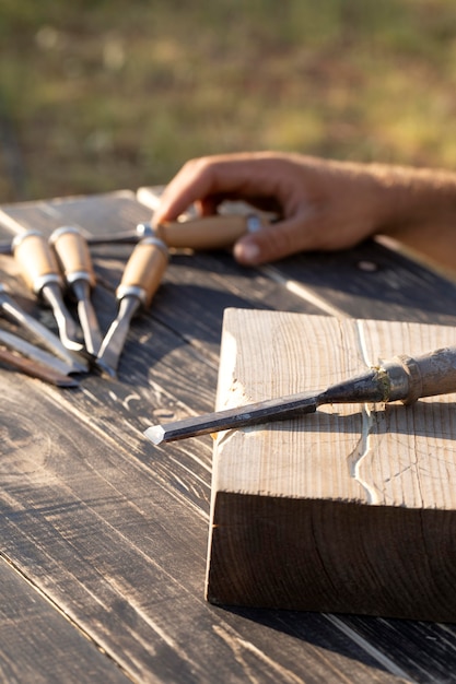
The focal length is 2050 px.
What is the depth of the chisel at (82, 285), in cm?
179.3
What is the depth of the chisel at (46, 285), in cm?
177.8
